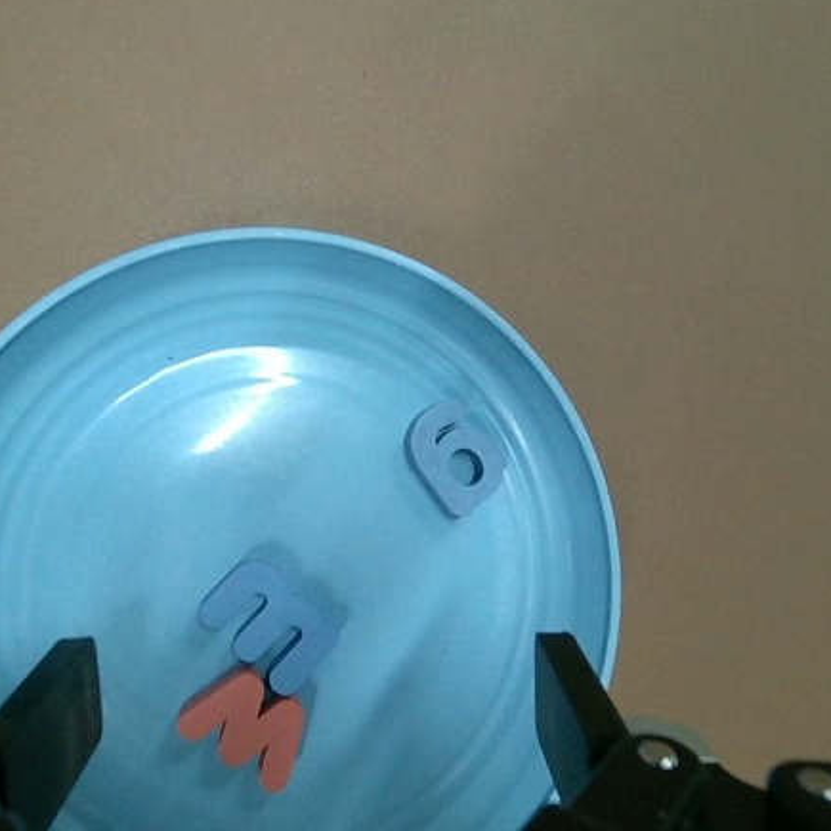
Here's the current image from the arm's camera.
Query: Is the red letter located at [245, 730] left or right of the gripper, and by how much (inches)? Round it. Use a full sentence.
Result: Relative to the jaws, the side-to-side position of the red letter located at [245, 730] is 1 in left.
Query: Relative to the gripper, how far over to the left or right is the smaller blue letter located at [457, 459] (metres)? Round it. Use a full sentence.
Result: The arm's lateral step to align the jaws with the smaller blue letter located at [457, 459] is 0.04 m right.
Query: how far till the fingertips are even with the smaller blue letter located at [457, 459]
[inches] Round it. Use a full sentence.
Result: The gripper's remaining advance to be level with the smaller blue letter located at [457, 459] is 3 in.
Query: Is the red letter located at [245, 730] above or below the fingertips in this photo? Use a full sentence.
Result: In the photo, the red letter located at [245, 730] is below the fingertips.
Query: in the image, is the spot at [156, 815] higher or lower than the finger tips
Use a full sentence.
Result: In the image, the spot at [156, 815] appears lower than the finger tips.
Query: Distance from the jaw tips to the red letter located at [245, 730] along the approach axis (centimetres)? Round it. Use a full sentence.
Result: Only counting the approach direction, the red letter located at [245, 730] is forward of the fingertip plane by 4 cm.
